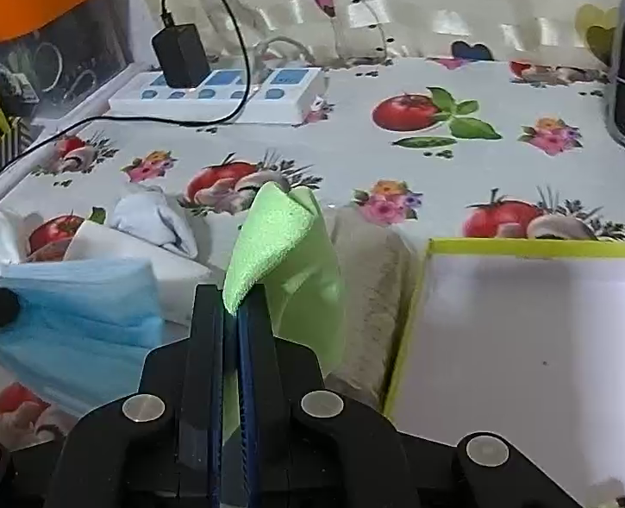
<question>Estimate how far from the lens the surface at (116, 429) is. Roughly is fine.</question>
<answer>Approx. 7 centimetres</answer>
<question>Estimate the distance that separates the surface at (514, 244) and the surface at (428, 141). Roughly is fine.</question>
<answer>Approx. 17 centimetres</answer>
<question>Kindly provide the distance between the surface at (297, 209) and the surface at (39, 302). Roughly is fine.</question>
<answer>Approx. 17 centimetres</answer>
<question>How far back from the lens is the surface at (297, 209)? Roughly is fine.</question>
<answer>Approx. 13 centimetres</answer>
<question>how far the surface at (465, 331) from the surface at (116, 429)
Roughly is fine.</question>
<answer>Approx. 26 centimetres</answer>
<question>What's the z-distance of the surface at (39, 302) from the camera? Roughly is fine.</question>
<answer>Approx. 24 centimetres</answer>
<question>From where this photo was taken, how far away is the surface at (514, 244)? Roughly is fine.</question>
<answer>Approx. 31 centimetres</answer>
